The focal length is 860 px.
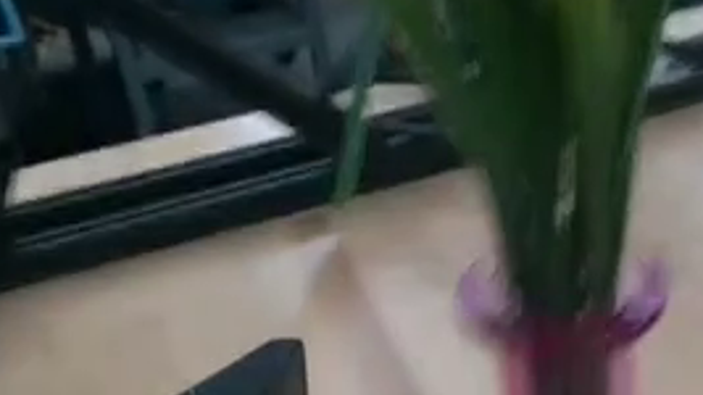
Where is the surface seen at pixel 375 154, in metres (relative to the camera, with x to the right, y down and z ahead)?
(0.016, -0.025, 0.510)

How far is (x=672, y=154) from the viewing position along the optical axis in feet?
1.606

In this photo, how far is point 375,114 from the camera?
1.810ft

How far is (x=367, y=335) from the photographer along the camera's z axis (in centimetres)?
38.2

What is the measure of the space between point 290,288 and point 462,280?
0.087m

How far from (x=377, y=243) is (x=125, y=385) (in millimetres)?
148

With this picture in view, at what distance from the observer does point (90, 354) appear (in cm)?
40.9

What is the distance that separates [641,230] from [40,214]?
0.338 meters

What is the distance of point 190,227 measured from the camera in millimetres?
492

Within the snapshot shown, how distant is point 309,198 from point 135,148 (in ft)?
0.605

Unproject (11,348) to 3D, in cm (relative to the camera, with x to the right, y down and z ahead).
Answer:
(-16.2, 7.3, 42.4)

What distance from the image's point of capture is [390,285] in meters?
0.417

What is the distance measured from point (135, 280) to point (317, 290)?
105mm

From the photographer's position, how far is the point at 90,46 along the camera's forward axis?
7.895 feet

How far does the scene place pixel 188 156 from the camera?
583mm

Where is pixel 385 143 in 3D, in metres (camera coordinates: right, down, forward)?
(0.022, -0.032, 0.511)

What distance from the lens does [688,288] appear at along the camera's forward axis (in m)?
0.370
